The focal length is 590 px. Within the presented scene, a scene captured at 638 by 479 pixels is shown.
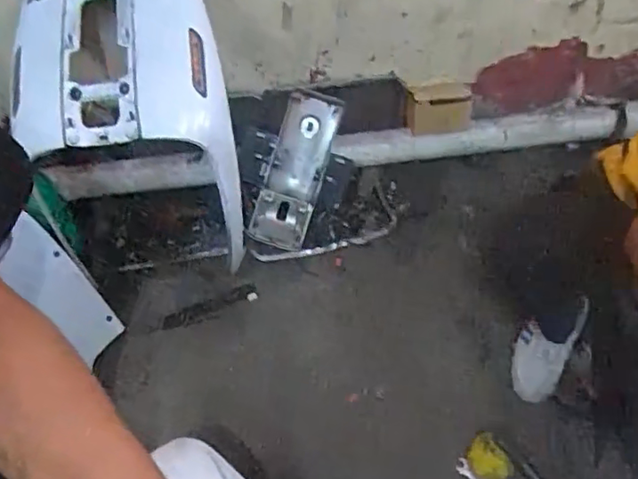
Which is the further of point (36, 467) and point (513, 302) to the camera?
point (513, 302)

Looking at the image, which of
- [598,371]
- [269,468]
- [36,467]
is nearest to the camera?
[36,467]

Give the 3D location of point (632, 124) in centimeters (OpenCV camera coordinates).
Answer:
(83.9, -30.9, 158.4)

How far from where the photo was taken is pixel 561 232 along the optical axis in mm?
1346

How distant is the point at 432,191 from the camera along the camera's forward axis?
1.50 m

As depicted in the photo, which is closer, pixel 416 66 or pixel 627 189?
pixel 627 189

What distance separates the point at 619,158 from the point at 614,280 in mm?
249

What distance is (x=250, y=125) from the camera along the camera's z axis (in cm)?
144.4

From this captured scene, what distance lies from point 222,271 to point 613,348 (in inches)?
34.83

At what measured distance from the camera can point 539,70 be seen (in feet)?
4.70

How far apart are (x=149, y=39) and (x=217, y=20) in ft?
0.65

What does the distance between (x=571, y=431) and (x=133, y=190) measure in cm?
114.1

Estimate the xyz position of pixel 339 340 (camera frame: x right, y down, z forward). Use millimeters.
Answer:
(49, 243, 1412)

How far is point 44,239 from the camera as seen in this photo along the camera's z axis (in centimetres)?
120.8

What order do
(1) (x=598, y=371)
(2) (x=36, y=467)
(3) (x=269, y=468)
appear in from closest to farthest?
1. (2) (x=36, y=467)
2. (1) (x=598, y=371)
3. (3) (x=269, y=468)

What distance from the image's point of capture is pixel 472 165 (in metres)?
1.49

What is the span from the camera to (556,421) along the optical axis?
1.22 metres

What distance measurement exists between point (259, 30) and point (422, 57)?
15.18 inches

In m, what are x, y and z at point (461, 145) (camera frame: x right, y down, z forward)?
(0.358, -0.237, 1.482)

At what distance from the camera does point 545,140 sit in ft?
5.03

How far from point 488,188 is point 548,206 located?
0.500 ft

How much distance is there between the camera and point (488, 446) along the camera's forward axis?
4.113 feet

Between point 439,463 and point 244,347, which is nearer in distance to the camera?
point 439,463
